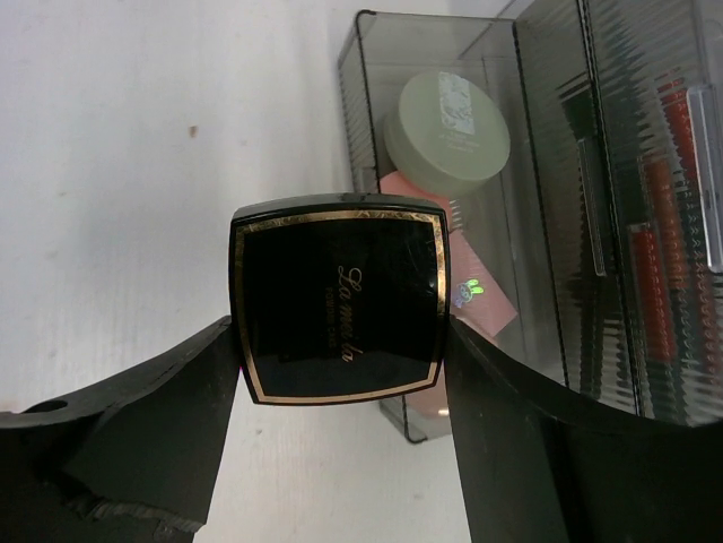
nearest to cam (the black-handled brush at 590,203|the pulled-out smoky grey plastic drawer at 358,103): the black-handled brush
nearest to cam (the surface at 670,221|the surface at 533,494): the surface at 533,494
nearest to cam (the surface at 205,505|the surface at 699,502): the surface at 699,502
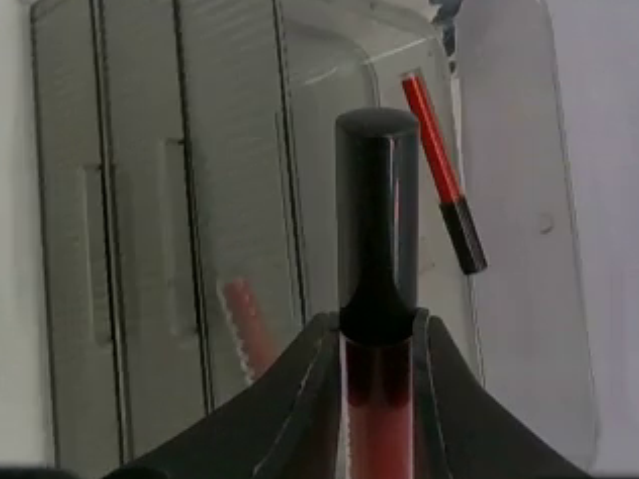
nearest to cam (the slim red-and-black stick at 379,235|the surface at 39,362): the slim red-and-black stick at 379,235
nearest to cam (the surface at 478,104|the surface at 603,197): the surface at 478,104
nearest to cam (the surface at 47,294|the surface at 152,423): the surface at 152,423
